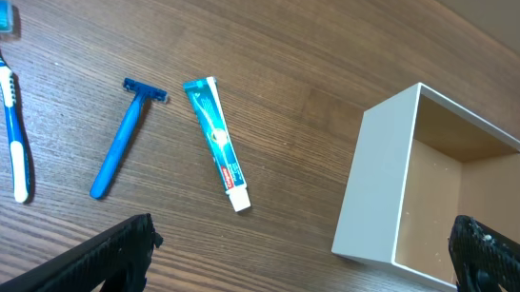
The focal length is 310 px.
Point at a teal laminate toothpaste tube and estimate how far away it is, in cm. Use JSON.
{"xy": [200, 88], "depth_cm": 32.5}
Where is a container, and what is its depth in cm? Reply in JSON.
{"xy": [441, 167], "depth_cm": 44.4}
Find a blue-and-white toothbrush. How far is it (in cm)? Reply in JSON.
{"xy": [18, 146], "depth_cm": 24.7}
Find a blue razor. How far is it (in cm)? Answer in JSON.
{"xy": [145, 91], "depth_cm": 29.8}
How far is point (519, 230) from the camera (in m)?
0.346
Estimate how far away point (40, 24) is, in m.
0.289
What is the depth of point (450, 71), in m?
0.517
